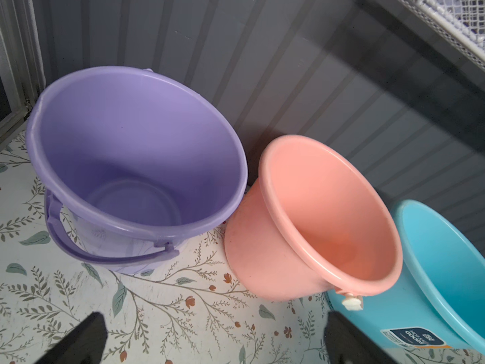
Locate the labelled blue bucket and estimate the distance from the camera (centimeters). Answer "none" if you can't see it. (457, 283), 38.7 cm
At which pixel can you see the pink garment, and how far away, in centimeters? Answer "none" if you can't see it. none
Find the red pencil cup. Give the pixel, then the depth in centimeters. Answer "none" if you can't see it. none
